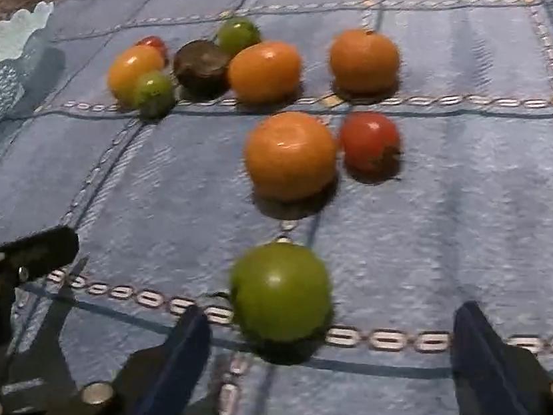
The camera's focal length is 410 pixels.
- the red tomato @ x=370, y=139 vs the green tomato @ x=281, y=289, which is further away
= red tomato
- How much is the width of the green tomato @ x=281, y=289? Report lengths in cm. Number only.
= 3.1
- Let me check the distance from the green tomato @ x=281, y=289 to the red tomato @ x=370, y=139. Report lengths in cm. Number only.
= 7.9
